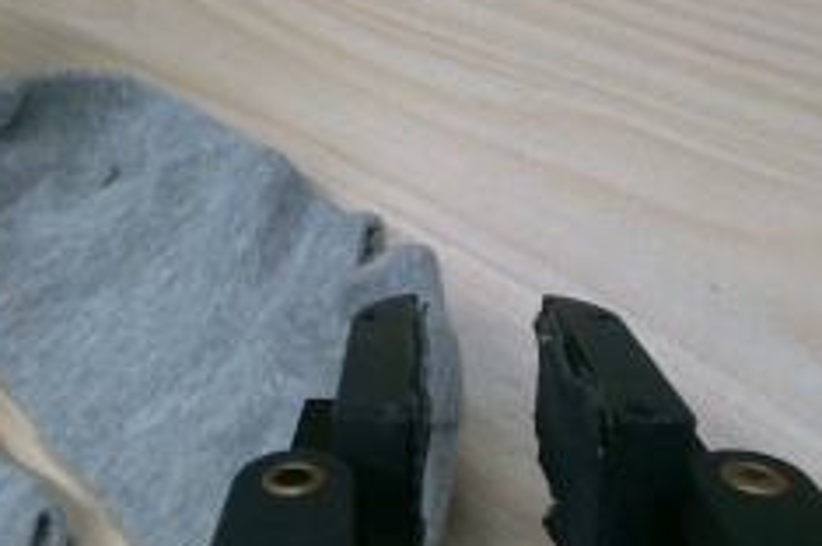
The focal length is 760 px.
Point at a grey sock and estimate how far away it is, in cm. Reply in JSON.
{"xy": [152, 278], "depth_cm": 17.3}
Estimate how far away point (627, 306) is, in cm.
14.9
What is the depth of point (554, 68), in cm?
18.4
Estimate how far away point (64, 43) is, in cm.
22.7
